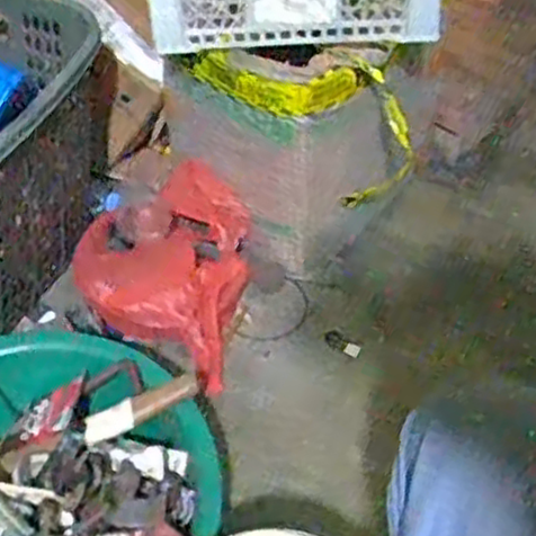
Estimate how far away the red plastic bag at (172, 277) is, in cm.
98.9
